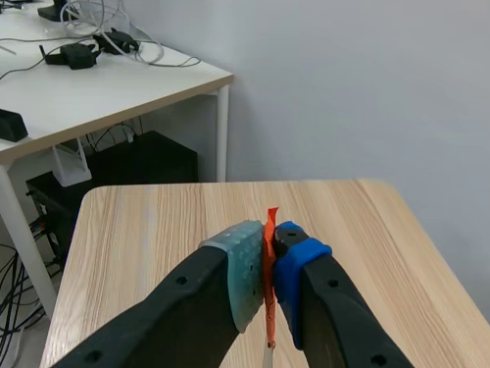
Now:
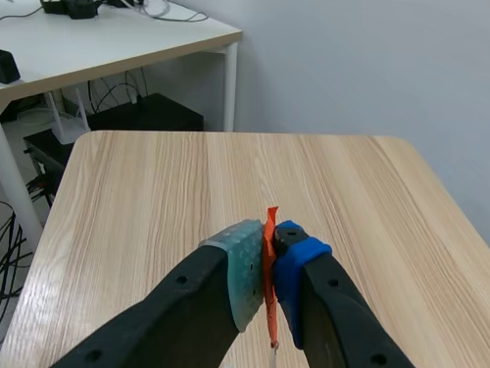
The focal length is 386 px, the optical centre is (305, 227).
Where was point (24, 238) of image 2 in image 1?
[26, 276]
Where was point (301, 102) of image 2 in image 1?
[290, 139]
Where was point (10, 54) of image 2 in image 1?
[19, 115]
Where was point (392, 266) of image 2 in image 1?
[375, 310]
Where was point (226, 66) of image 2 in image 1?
[218, 108]
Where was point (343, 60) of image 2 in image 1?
[328, 102]
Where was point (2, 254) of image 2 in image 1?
[5, 293]
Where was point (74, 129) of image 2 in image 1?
[75, 171]
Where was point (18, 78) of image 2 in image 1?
[25, 135]
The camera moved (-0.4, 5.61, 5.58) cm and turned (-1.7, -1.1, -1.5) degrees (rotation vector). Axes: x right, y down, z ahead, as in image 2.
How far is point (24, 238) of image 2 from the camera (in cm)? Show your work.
Same point in image 1: (26, 276)
Lens distortion: too large to triangulate
Depth ~ 103.7 cm
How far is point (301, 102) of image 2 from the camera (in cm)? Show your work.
Same point in image 1: (290, 139)
Lens distortion: small
Corrected for the turn = (290, 139) rotated by (1.7, 1.1, 1.5) degrees = (300, 127)
Shift in y = 127 - 102 = 25 px
Pixels from centre = 127 - 227 = -100 px
Depth = (focal length * move down - pixels from centre * move ahead) / shift = (386 * 5.61 - (-100) * 5.58) / 25 = (2165.46 - (-558)) / 25 = 2723.46 / 25 = 108.9 cm
